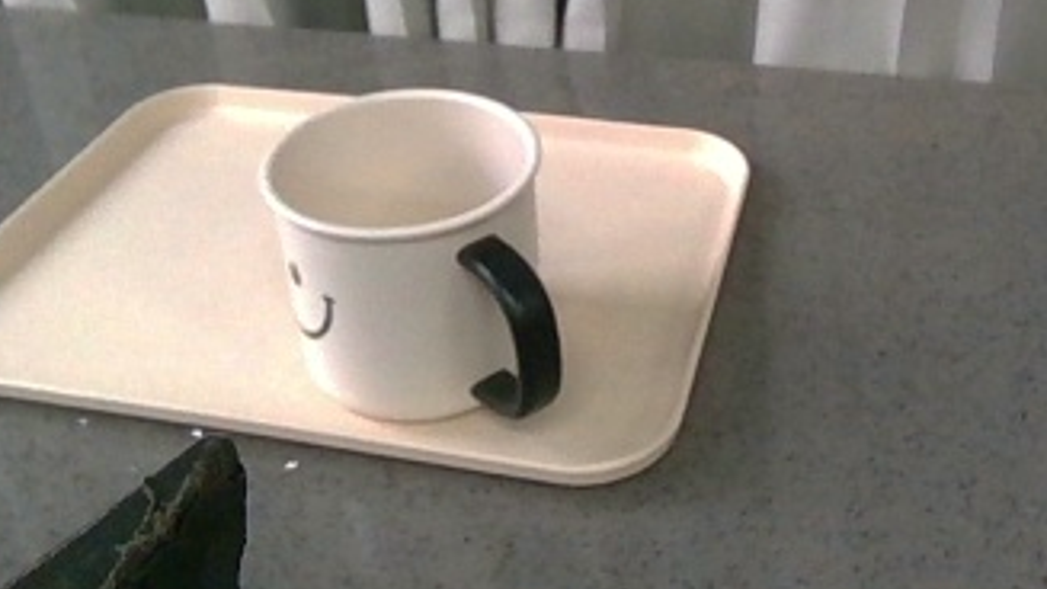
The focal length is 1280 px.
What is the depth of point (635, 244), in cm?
53.8
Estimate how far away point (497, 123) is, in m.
0.455
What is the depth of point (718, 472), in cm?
42.8
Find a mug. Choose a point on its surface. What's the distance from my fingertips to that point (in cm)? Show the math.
Where the fingertips would meet: at (770, 480), depth ≈ 10.0 cm
Mug: at (401, 193), depth ≈ 47.9 cm
Forward = object depth - fingertip depth = 47.9 - 10.0 = 37.9 cm
Right of the fingertips ≈ -10.9 cm
Down from the fingertips ≈ -2.3 cm
Distance = sqrt(forward^2 + right^2 + down^2) = sqrt(37.9^2 + (-10.9)^2 + (-2.3)^2) = 39.5 cm
